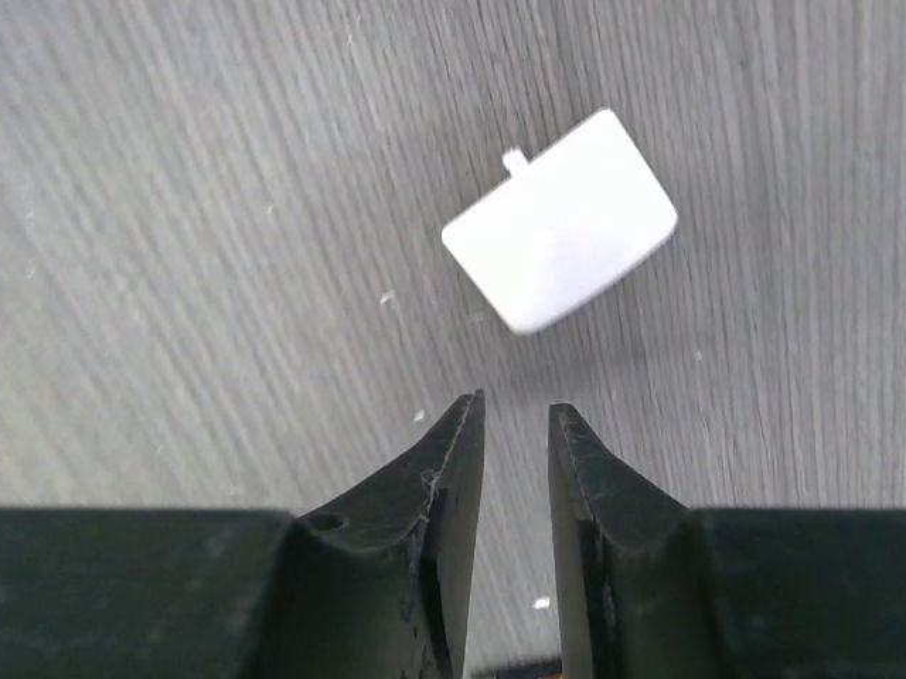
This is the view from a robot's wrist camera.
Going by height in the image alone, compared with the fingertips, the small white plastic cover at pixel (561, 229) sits higher.
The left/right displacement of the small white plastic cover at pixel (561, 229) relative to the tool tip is 1.1 cm right.
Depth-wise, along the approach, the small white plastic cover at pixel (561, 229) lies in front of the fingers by 3.2 cm.
